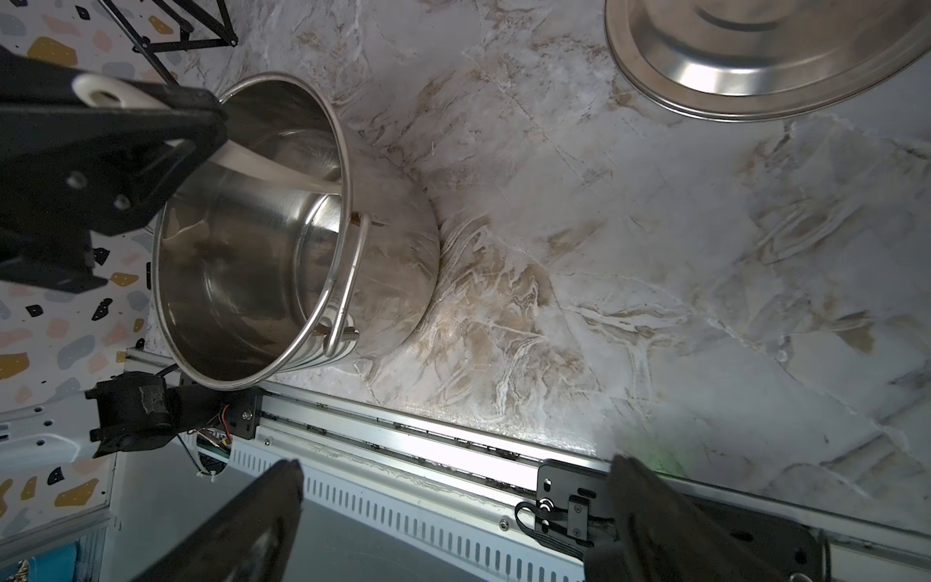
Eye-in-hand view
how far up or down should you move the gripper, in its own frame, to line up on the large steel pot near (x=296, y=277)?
Down by 0.100 meters.
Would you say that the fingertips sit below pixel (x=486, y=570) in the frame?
No.
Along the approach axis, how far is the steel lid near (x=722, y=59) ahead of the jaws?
~0.275 meters.
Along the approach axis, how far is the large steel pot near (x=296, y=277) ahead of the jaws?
~0.345 meters.
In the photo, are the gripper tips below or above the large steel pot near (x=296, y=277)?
Below.
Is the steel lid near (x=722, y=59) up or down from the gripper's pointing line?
Up.
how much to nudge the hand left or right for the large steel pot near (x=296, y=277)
Left by 0.229 meters.
